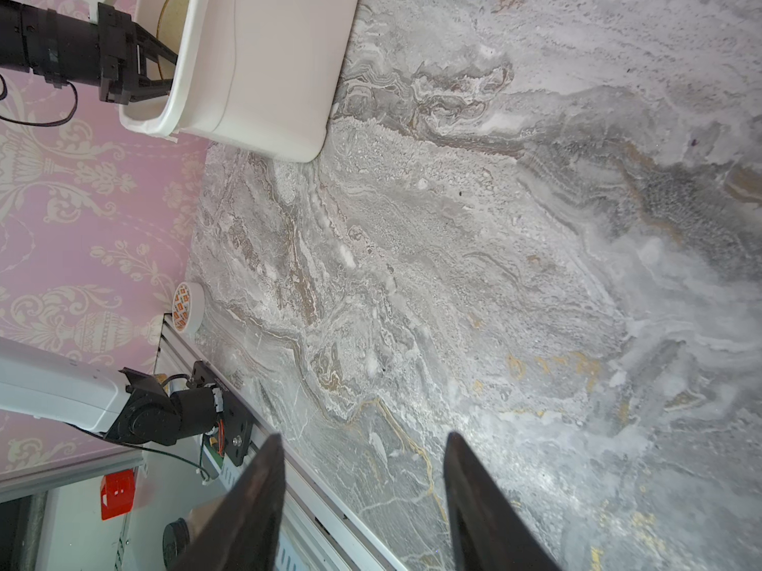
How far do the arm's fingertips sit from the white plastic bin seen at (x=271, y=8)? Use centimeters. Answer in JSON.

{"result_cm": 38.0}

